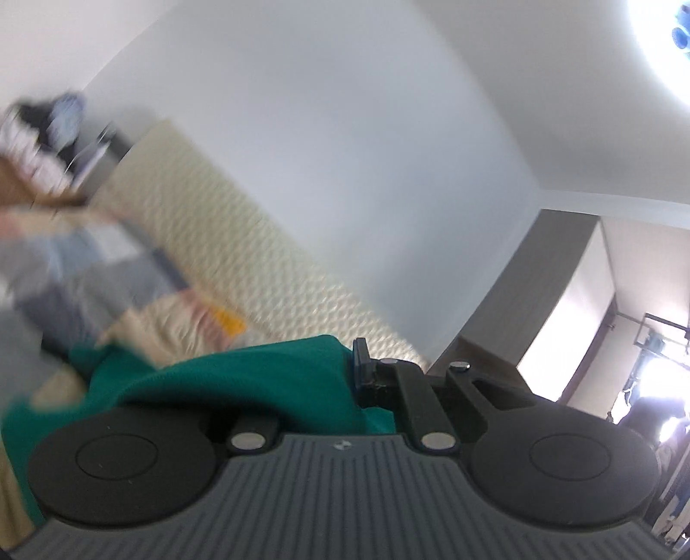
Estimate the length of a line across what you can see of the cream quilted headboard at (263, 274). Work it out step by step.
Physical size ~ 42.8 cm
Endpoints: (233, 311), (293, 239)
Size in pixels = sqrt((293 - 233)**2 + (311 - 239)**2) = 94 px
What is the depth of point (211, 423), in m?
0.067
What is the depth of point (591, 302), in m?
2.014
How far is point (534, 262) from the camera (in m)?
2.149
